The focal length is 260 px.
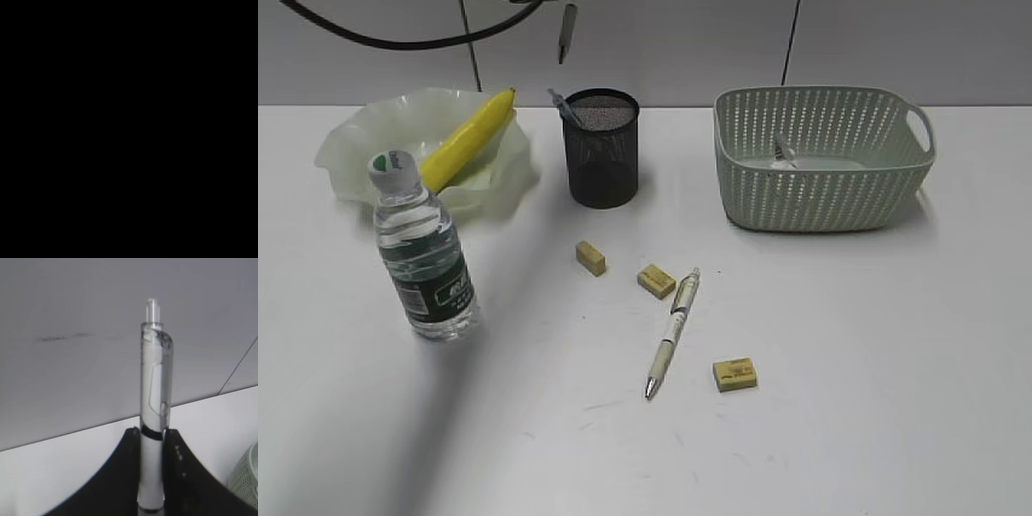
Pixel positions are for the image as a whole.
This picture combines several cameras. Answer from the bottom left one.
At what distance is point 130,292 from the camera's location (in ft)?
0.70

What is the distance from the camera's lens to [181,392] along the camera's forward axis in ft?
1.25

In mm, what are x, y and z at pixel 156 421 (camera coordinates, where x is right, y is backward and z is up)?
(11, -108, -14)

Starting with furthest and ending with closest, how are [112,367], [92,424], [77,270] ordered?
1. [92,424]
2. [112,367]
3. [77,270]

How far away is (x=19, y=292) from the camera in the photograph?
0.18 meters

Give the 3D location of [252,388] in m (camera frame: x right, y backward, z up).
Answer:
(0.219, -0.460, -0.002)

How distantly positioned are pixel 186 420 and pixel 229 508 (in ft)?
1.10

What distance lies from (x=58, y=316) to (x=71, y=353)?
0.145 feet

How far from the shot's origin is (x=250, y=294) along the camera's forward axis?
0.882ft

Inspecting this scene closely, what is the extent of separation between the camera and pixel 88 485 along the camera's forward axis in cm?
7.7

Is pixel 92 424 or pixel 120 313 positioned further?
pixel 92 424

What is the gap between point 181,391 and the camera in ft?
1.25

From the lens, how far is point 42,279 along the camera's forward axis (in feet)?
0.59

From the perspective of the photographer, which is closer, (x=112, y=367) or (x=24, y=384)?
(x=24, y=384)

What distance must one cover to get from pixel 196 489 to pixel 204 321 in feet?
0.77

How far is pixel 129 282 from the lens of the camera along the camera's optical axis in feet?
0.68
